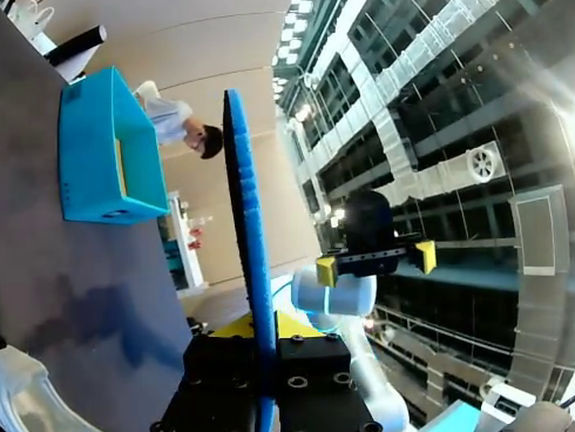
How far is the spot at 389,218 from me, looking through this camera? Reply in plain English.
I'd estimate 0.31 metres.

How far is the spot at 189,321 from me, looking through this camera? Reply in plain English.
I'd estimate 1.73 metres.

How far is the spot at 86,304 from me, looking through this camera? Reply in plain English.
I'd estimate 0.32 metres.

How far is the spot at 120,275 from me, looking through this camera? Reply in plain English.
I'd estimate 0.51 metres.

